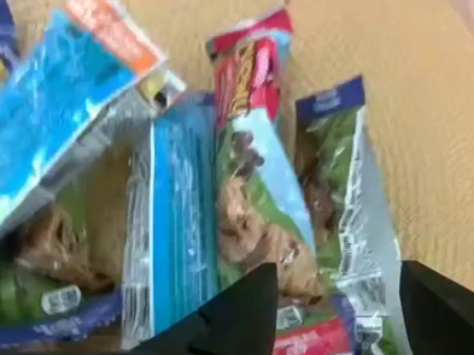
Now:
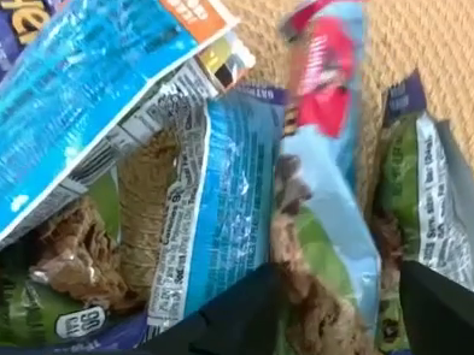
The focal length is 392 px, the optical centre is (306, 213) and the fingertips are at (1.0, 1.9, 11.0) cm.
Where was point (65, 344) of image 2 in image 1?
[51, 320]
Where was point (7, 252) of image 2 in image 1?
out of view
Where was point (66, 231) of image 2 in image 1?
[41, 227]
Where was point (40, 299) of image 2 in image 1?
[24, 281]
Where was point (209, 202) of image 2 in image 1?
[161, 188]
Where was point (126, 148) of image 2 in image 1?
[84, 159]
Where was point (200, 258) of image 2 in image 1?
[160, 231]
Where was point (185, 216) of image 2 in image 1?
[143, 200]
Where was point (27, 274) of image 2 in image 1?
[11, 263]
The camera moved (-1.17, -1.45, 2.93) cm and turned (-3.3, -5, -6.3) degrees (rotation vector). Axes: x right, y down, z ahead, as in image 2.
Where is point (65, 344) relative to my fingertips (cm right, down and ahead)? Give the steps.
Same point in image 1: (51, 320)
Lens distortion: small
Corrected for the turn = (51, 320) rotated by (3.3, 5, 6.3) degrees = (92, 266)
Parallax in y = 266 - 344 = -78 px
Pixels from centre = 266 - 213 = 53 px
Depth = (focal length * move down - pixels from centre * move ahead) / parallax = (392 * (-1.45) - 53 * 2.93) / (-78) = (-568.4 - 155.29) / (-78) = -723.69 / (-78) = 9.3 cm
Right of the camera = (x - centre x) * depth / focal length = (65 - 306) * 9.3 / 392 = -5.7 cm
Down from the camera = (y - centre y) * depth / focal length = (344 - 213) * 9.3 / 392 = 3.1 cm
Offset = (right, down, depth) - fingertips = (-5.7, 3.1, 9.3) - (1.0, 1.9, 11.0) = (-6.7, 1.2, -1.7) cm
If I closed now, would that point be between the fingertips? no
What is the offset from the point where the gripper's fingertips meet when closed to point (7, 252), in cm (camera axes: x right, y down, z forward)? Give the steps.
Same point in image 1: out of view, so can't triangulate
Depth: about 9.8 cm
Right of the camera = (x - centre x) * depth / focal length = (7 - 306) * 9.8 / 392 = -7.5 cm
Down from the camera = (y - centre y) * depth / focal length = (252 - 213) * 9.8 / 392 = 1.0 cm
Offset = (right, down, depth) - fingertips = (-7.5, 1.0, 9.8) - (1.0, 1.9, 11.0) = (-8.5, -0.9, -1.2) cm
If I closed now, would that point be between the fingertips? no
